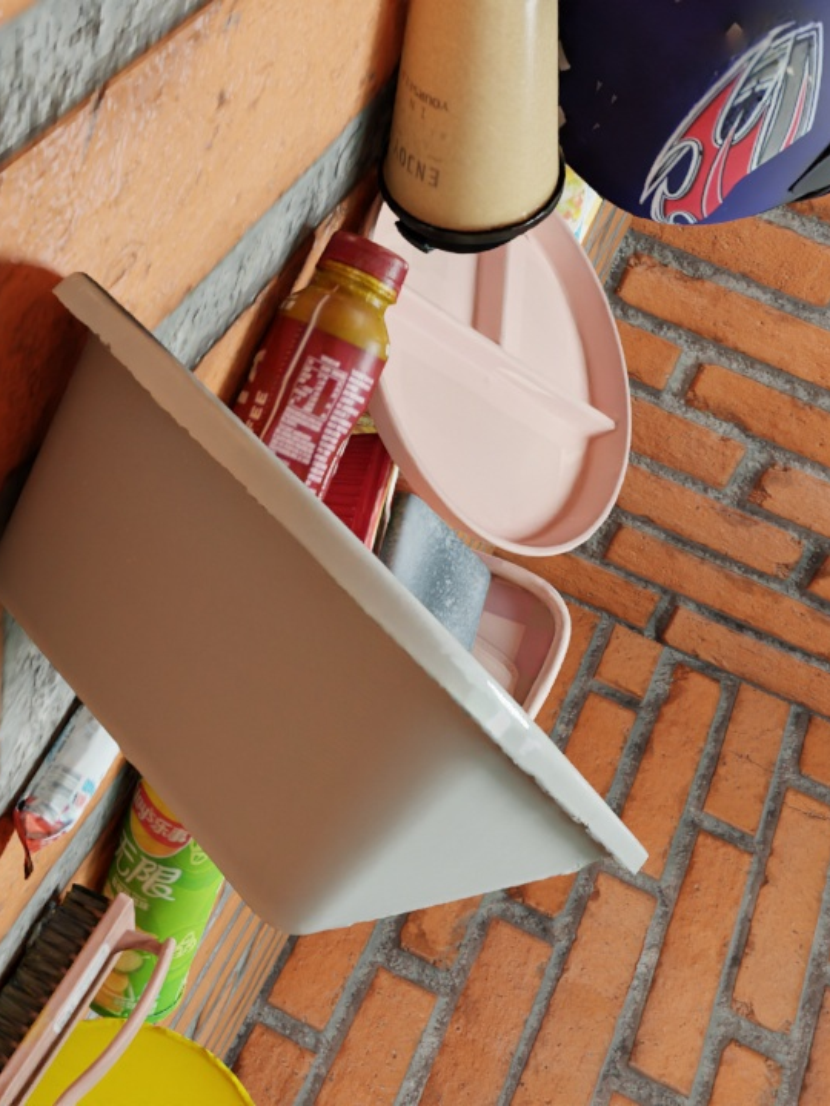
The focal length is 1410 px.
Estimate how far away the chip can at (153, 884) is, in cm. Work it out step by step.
Opposite edges: (169, 809), (101, 1016)
Physical size parallel to the image plane ≈ 13.0 cm
Apparent size = √((169 − 101)² + (1016 − 809)²) = 218 px
Distance = focal length × physical size / apparent size = 1410 × 13.0 / 218 = 84.1 cm
